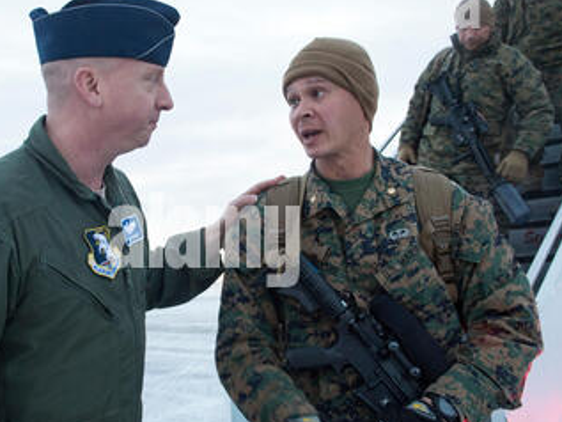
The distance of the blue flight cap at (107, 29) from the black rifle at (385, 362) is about 3 ft.
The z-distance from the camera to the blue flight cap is 5 ft.
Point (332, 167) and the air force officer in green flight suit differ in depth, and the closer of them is the air force officer in green flight suit.
